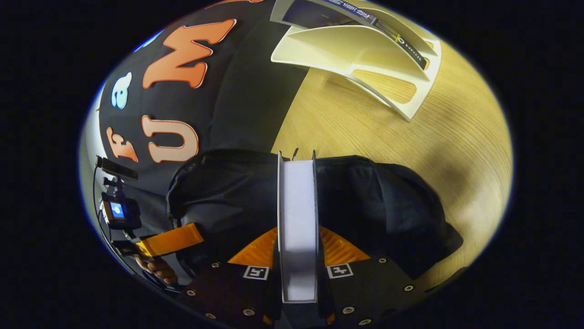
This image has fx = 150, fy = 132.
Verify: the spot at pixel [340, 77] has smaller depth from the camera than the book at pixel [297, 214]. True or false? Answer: False
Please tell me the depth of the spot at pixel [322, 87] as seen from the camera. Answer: 362 millimeters
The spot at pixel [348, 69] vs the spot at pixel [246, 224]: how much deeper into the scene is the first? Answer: 101 millimeters
